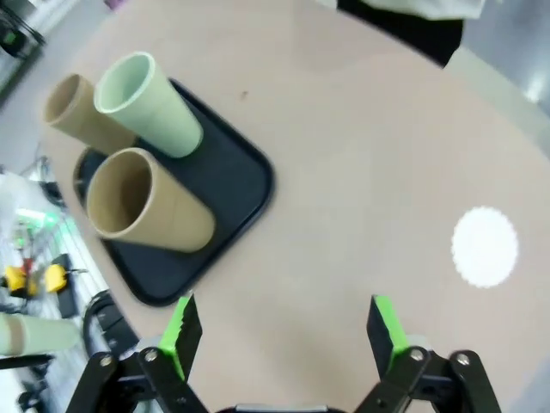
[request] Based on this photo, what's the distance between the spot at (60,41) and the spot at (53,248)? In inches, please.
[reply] roughly 121.4 inches
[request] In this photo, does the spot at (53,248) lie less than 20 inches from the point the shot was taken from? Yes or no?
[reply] no
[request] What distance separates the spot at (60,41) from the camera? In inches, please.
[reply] roughly 92.3 inches
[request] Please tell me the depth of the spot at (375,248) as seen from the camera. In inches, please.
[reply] roughly 14.2 inches
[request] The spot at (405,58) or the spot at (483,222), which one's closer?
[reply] the spot at (483,222)
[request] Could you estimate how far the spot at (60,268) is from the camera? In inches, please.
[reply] roughly 23.7 inches
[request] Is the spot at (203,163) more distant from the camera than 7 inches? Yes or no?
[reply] yes
